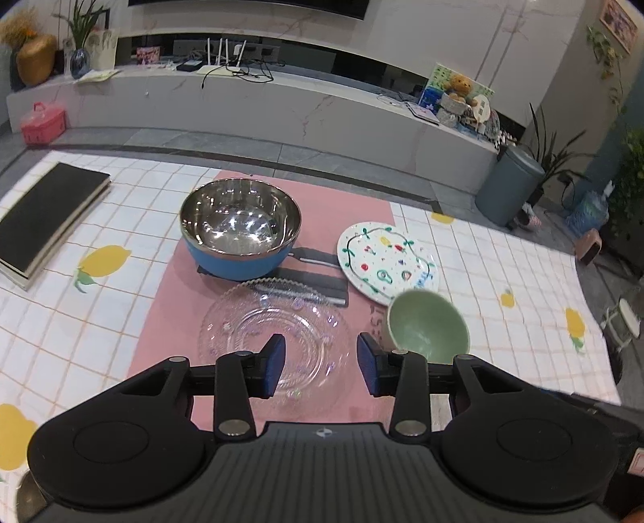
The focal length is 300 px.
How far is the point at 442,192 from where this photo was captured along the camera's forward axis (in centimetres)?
144.0

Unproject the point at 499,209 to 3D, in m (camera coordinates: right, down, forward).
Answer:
(0.917, -0.308, 1.349)

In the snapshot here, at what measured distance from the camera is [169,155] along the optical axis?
1.124m

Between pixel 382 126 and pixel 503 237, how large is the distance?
96.6cm

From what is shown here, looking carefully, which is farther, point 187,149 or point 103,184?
point 187,149

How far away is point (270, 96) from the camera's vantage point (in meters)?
1.177

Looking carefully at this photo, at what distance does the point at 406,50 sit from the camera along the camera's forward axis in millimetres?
1175

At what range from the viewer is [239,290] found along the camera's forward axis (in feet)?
1.041

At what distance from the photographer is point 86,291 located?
26.2 centimetres

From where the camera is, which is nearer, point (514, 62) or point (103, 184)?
point (103, 184)

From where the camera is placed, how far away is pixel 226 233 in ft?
1.048

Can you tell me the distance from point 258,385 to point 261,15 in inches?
63.50

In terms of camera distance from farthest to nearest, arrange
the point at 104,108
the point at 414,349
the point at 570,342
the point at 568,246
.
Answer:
the point at 568,246 → the point at 104,108 → the point at 570,342 → the point at 414,349

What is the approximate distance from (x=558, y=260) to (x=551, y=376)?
14.01 inches

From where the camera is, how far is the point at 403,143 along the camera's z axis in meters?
1.342

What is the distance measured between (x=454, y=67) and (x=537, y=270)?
1305mm

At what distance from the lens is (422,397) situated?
7.2 cm

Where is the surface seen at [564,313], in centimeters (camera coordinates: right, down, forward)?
(47.1, 8.6, 44.2)

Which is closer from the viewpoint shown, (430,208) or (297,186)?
(297,186)

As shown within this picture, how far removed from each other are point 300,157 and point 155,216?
3.511 feet

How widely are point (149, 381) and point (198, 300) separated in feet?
0.764

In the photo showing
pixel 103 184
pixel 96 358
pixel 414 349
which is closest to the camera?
pixel 96 358

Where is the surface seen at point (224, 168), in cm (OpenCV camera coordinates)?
(-40.2, -41.3, 113.8)
